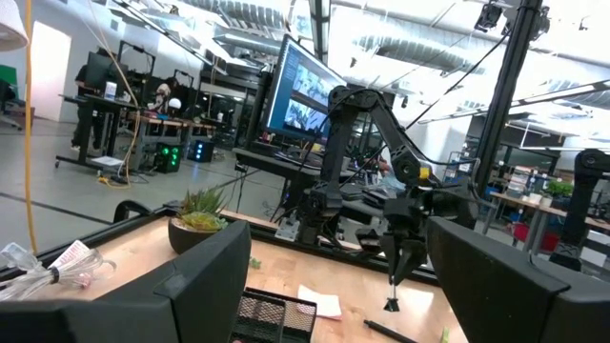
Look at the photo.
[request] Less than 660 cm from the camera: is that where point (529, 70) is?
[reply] Yes.
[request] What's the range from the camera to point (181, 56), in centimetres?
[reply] Somewhere near 512.3 cm.
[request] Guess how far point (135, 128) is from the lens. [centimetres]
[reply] 386.4 cm or so.
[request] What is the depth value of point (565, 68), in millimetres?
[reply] The camera is 3768 mm from point (565, 68).
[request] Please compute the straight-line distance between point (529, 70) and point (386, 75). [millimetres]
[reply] It's about 1900 mm.
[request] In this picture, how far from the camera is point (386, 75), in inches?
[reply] The camera is 194.5 in from point (386, 75).
